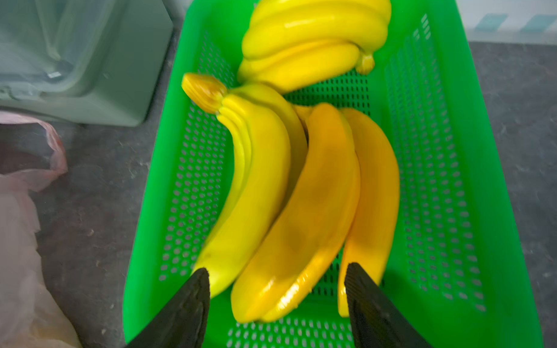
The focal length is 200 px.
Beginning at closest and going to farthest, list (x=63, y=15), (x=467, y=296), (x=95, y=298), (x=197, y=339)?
(x=197, y=339) → (x=467, y=296) → (x=63, y=15) → (x=95, y=298)

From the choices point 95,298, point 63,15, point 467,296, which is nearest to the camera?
point 467,296

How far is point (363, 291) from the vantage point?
3.03 inches

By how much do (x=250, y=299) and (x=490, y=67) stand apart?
0.40 meters

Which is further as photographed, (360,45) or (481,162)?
(360,45)

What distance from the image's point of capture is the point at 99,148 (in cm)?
30.1

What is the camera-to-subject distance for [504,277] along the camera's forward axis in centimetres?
13.6

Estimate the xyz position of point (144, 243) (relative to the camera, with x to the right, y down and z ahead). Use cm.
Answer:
(-10.8, 5.2, 16.3)

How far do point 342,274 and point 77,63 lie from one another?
1.019ft

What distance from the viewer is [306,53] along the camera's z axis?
0.22 meters

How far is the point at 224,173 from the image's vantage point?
25.1 cm

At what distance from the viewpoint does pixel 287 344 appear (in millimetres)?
166

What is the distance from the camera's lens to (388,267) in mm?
220

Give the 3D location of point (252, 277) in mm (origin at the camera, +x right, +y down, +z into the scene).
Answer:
(-19, 68, 145)

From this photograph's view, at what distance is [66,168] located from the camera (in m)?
0.29

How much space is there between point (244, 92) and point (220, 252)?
139 mm

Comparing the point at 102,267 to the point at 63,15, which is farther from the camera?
the point at 102,267

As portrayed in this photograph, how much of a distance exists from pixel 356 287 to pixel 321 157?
0.10 m

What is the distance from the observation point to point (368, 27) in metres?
0.20

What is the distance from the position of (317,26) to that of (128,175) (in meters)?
0.30

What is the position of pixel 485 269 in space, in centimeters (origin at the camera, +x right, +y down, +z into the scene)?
(14.0, 6.0, 14.1)

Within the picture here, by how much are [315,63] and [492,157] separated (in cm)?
16.9

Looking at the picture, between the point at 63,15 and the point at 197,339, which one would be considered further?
the point at 63,15
